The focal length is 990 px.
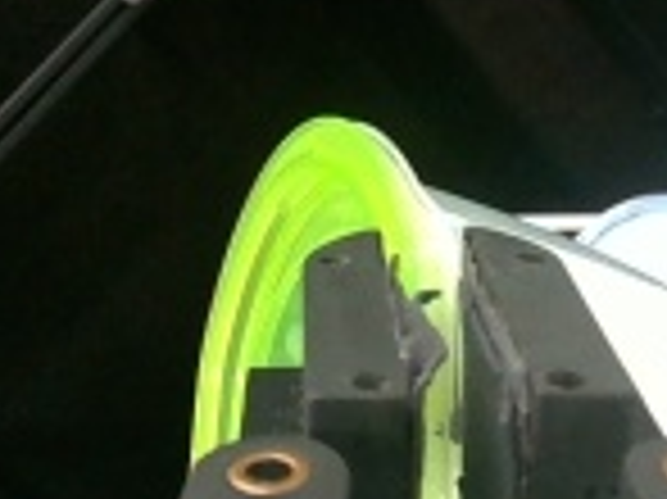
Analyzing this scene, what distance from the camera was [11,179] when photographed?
1171 mm

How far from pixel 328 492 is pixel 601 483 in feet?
0.080

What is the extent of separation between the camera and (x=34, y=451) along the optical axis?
1207 millimetres

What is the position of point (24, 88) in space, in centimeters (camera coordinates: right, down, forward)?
(-35.0, -18.3, 112.3)

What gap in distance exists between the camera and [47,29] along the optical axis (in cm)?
117.1

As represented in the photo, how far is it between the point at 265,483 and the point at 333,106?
131.9cm

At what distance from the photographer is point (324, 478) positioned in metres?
0.076

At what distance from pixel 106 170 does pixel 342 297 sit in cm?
115.1

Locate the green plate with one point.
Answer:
[274,269]

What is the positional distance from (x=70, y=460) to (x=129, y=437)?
3.05 inches

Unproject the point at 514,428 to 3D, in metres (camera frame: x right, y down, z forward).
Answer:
(0.016, 0.015, 0.085)

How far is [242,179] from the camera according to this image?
1317 mm

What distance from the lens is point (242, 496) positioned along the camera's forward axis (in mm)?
74

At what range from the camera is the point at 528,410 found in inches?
3.25

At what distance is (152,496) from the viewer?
4.177 ft
